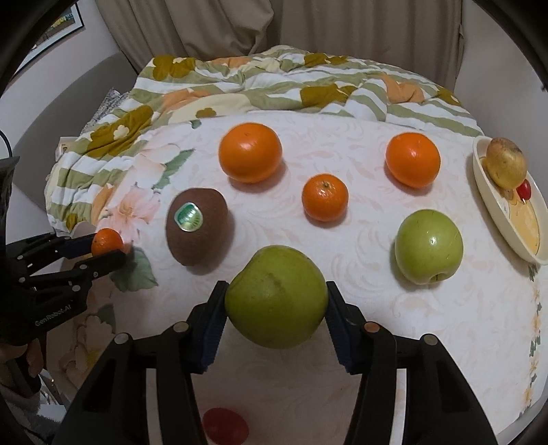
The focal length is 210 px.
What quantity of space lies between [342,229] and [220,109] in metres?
0.600

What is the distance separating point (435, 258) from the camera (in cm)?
10.2

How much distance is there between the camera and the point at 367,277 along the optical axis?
144 millimetres

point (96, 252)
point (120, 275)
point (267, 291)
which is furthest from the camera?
point (120, 275)

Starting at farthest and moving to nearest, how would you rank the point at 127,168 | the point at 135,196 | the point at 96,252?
the point at 127,168, the point at 135,196, the point at 96,252

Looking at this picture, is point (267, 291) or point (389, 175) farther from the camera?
point (389, 175)

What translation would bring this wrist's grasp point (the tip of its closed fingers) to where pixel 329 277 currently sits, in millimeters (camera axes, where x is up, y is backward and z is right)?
(5, -19, 39)

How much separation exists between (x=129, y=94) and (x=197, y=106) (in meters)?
0.520

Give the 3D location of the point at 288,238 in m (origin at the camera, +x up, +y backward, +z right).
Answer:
(-0.003, -0.167, 0.011)

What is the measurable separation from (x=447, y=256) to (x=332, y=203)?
0.297 ft

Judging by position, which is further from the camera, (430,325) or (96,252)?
(96,252)

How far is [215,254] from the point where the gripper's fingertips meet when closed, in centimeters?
6.6

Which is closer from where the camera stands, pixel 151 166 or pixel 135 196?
pixel 135 196

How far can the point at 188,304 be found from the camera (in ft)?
0.495

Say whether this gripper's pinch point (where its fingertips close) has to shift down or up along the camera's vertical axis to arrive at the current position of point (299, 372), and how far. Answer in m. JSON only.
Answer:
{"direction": "down", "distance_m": 0.057}

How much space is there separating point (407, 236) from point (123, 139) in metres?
0.938

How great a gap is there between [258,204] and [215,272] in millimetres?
69

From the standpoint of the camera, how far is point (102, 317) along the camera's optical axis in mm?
151

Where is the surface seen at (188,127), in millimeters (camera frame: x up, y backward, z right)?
(159, -265, -127)

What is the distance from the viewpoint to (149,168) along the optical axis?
23.5cm

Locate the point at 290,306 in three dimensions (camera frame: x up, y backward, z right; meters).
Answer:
(-0.030, -0.084, 0.007)

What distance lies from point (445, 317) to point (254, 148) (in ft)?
0.690

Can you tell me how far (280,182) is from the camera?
0.633 feet

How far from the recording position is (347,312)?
0.083 m

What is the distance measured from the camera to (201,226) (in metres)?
0.140

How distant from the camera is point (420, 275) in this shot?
0.366ft

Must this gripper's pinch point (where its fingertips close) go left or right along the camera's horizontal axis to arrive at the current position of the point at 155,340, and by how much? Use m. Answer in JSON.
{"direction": "left", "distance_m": 0.048}
